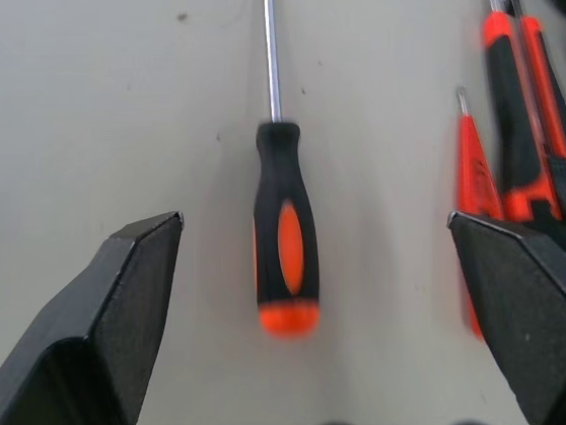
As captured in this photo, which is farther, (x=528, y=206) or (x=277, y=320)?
(x=528, y=206)

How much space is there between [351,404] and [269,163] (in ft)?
0.28

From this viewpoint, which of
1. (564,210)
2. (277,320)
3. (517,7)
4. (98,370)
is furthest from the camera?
(517,7)

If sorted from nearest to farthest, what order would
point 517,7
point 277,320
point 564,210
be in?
point 277,320
point 564,210
point 517,7

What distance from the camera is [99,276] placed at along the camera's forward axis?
0.07 metres

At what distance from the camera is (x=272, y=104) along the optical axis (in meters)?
0.16

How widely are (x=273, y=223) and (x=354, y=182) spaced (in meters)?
0.04

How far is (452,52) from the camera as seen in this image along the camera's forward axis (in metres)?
0.19

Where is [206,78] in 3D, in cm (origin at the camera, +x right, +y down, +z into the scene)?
(-3.0, -5.3, 15.8)

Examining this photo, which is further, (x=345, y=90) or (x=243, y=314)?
(x=345, y=90)

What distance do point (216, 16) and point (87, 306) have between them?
142mm

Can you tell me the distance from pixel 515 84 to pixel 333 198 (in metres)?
0.11

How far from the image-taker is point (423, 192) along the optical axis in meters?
0.17

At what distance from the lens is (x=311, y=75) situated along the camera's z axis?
16.9 cm

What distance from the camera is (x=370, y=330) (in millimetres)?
143

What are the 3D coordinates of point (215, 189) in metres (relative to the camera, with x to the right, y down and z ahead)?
(-0.025, -0.009, 0.147)

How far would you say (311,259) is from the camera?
0.440 ft

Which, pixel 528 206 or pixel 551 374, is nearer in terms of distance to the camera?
pixel 551 374

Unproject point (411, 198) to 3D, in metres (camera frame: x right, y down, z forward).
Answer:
(0.053, -0.006, 0.165)

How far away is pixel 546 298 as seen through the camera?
0.223 ft

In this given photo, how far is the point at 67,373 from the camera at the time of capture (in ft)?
0.20

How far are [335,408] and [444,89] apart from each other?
0.482ft

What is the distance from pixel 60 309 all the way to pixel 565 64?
24.7cm
